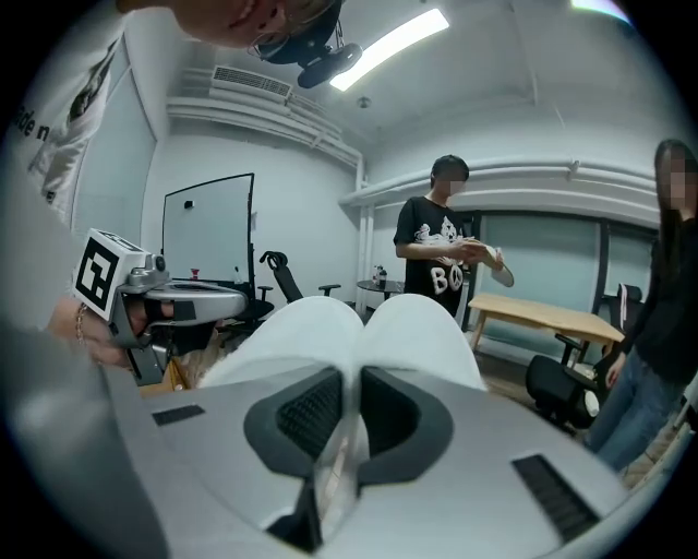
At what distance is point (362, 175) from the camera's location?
239.9 cm

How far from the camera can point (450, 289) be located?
790 mm

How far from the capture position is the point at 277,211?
214.2 cm

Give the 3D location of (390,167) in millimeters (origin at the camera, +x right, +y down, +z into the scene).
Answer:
(644, -1823, 2312)

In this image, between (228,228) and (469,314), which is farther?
(469,314)

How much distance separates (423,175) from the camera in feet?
5.05

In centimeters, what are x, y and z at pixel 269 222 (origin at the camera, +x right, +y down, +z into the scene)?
(-113.9, -82.3, 210.7)

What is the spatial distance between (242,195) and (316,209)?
155.0 cm

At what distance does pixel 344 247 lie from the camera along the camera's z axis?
2988mm

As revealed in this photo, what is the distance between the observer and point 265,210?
6.682 ft

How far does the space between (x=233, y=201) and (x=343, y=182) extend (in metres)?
2.17

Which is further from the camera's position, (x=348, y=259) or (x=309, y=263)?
(x=348, y=259)

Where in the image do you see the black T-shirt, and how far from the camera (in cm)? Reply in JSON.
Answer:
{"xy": [410, 222], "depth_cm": 78.3}

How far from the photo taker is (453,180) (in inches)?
27.68

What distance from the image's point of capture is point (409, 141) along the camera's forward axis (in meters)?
1.99

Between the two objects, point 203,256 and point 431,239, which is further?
point 203,256

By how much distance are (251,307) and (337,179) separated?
2486 millimetres

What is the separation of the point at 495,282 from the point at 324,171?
3.07 metres
